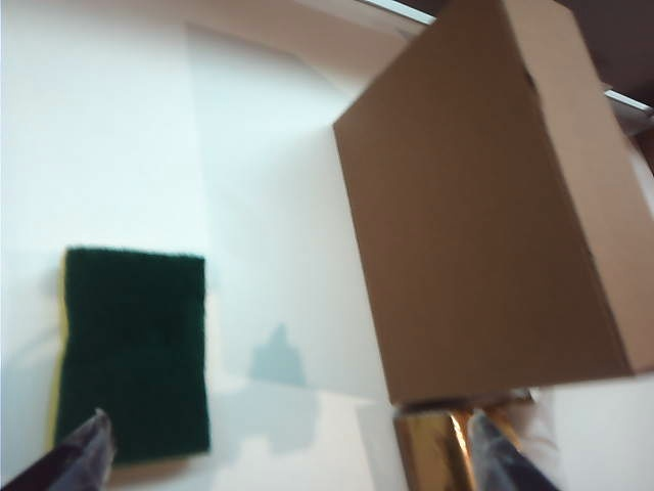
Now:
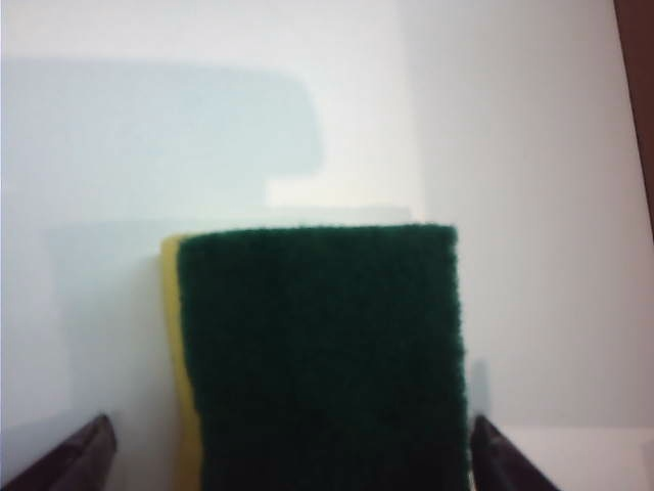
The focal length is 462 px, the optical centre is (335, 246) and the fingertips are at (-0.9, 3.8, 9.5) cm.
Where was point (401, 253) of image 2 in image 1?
[176, 266]
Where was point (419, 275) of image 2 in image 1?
[183, 275]
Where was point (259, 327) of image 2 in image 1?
[99, 287]
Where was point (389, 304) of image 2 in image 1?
[165, 285]
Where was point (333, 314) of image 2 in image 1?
[136, 286]
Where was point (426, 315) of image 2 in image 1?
[185, 293]
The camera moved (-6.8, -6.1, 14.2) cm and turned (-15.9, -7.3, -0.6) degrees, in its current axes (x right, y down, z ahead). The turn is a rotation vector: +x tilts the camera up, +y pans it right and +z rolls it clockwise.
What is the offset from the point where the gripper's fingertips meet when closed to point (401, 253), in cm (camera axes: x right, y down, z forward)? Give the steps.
Match in image 1: (176, 266)
Lens distortion: small
With the camera's turn undone = (176, 266) rotated by (15.9, 7.3, 0.6) degrees = (237, 136)
Shift in x = 237 − 401 = -164 px
Pixels from centre = 237 − 335 = -98 px
Depth = (focal length × move right − pixels from centre × move ahead) ÷ shift = (462 × (-6.8) − (-98) × 14.2) ÷ (-164) = (-3141.6 − (-1391.6)) ÷ (-164) = -1750 ÷ (-164) = 10.7 cm
Right of the camera = (x − centre x) × depth ÷ focal length = (401 − 335) × 10.7 ÷ 462 = 1.5 cm
Down from the camera = (y − centre y) × depth ÷ focal length = (253 − 246) × 10.7 ÷ 462 = 0.2 cm
Offset = (right, down, depth) − fingertips = (1.5, 0.2, 10.7) − (-0.9, 3.8, 9.5) = (2.4, -3.6, 1.2) cm
Is that point where the fingertips would close? no
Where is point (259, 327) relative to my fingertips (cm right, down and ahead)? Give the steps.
Match in image 1: (99, 287)
Lens distortion: small
With the camera's turn undone = (99, 287) rotated by (15.9, 7.3, 0.6) degrees = (167, 157)
Shift in y = 157 − 327 = -170 px
Pixels from centre = 157 − 246 = -89 px
Depth = (focal length × move down − pixels from centre × move ahead) ÷ shift = (462 × (-6.1) − (-89) × 14.2) ÷ (-170) = (-2818.2 − (-1263.8)) ÷ (-170) = -1554.4 ÷ (-170) = 9.1 cm
Right of the camera = (x − centre x) × depth ÷ focal length = (259 − 335) × 9.1 ÷ 462 = -1.5 cm
Down from the camera = (y − centre y) × depth ÷ focal length = (327 − 246) × 9.1 ÷ 462 = 1.6 cm
Offset = (right, down, depth) − fingertips = (-1.5, 1.6, 9.1) − (-0.9, 3.8, 9.5) = (-0.6, -2.2, -0.4) cm
Is that point where the fingertips would close? no
